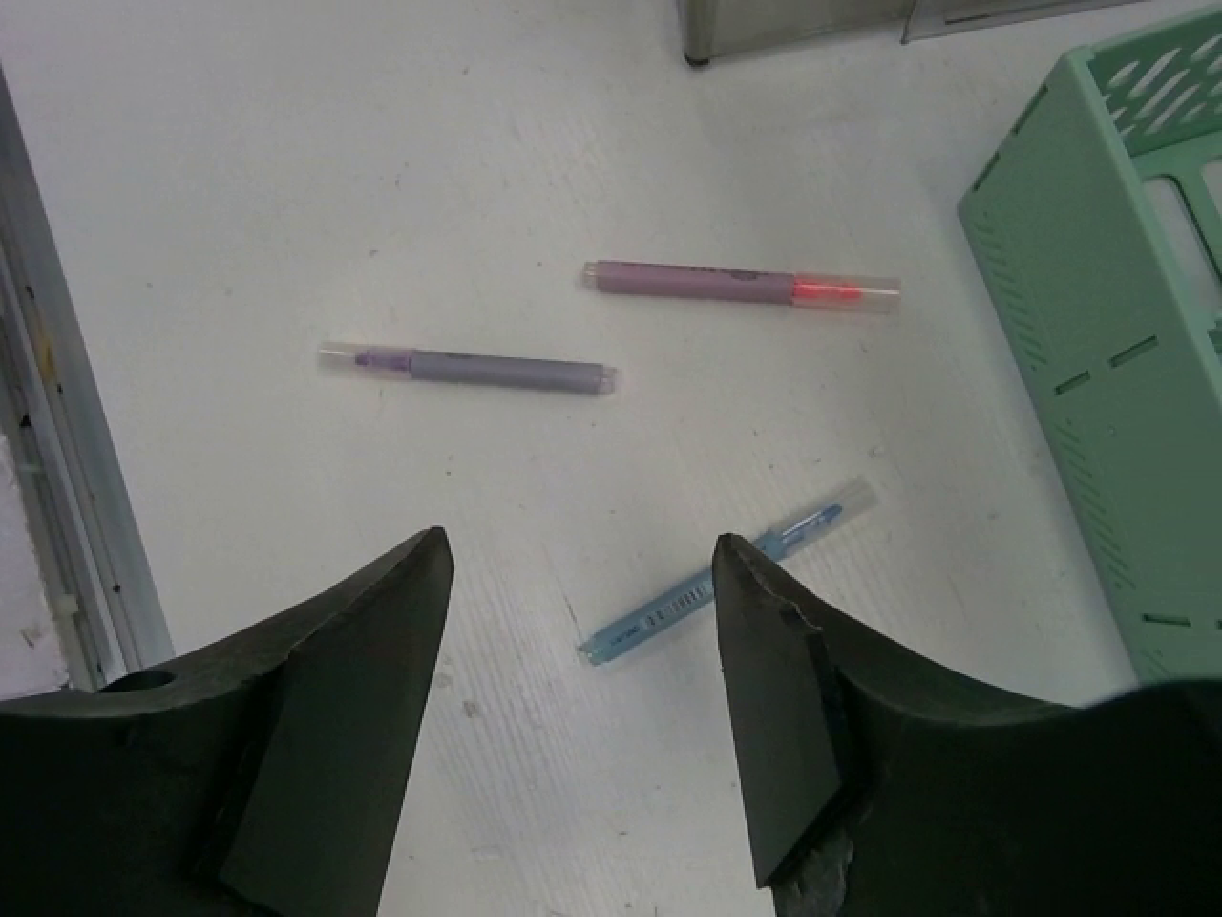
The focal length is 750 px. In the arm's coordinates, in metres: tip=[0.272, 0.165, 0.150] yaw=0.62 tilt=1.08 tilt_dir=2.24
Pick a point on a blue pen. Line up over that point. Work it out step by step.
Blue pen: pixel (671, 606)
Spot straight below the gripper: (626, 581)
Offset right in the picture ≈ 0.017 m
Offset up in the picture ≈ -0.009 m
Picture right, in the arm's axes = (cos(yaw), sin(yaw)) = (cos(0.62), sin(0.62)) = (0.814, 0.581)
Picture up, in the arm's axes = (-sin(yaw), cos(yaw)) = (-0.581, 0.814)
Move = offset right × picture right + offset up × picture up = 0.017 × (0.814, 0.581) + (-0.009) × (-0.581, 0.814) = (0.019, 0.003) m
New position = tip + move = (0.272, 0.165) + (0.019, 0.003) = (0.291, 0.168) m
Length of the move = √(0.019² + 0.003²) = 0.019 m
Lined up before moving (within 0.02 m)? 0.019 < 0.02, so yes
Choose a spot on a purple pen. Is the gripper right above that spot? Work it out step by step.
Purple pen: pixel (468, 365)
Spot straight below the gripper: (626, 581)
Offset right in the picture ≈ -0.063 m
Offset up in the picture ≈ 0.083 m
Picture right, in the arm's axes = (cos(yaw), sin(yaw)) = (cos(0.62), sin(0.62)) = (0.814, 0.581)
Picture up, in the arm's axes = (-sin(yaw), cos(yaw)) = (-0.581, 0.814)
Move = offset right × picture right + offset up × picture up = -0.063 × (0.814, 0.581) + 0.083 × (-0.581, 0.814) = (-0.100, 0.031) m
New position = tip + move = (0.272, 0.165) + (-0.100, 0.031) = (0.172, 0.196) m
Length of the move = √((-0.100)² + 0.031²) = 0.105 m
Lined up (within 0.02 m)? 0.105 ≥ 0.02, so no
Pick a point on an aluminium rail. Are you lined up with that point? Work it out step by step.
Aluminium rail: pixel (58, 478)
Spot straight below the gripper: (626, 581)
Offset right in the picture ≈ -0.250 m
Offset up in the picture ≈ 0.044 m
Picture right, in the arm's axes = (cos(yaw), sin(yaw)) = (cos(0.62), sin(0.62)) = (0.814, 0.581)
Picture up, in the arm's axes = (-sin(yaw), cos(yaw)) = (-0.581, 0.814)
Move = offset right × picture right + offset up × picture up = -0.250 × (0.814, 0.581) + 0.044 × (-0.581, 0.814) = (-0.229, -0.109) m
New position = tip + move = (0.272, 0.165) + (-0.229, -0.109) = (0.043, 0.056) m
Length of the move = √((-0.229)² + (-0.109)²) = 0.254 m
Lined up (within 0.02 m)? 0.254 ≥ 0.02, so no
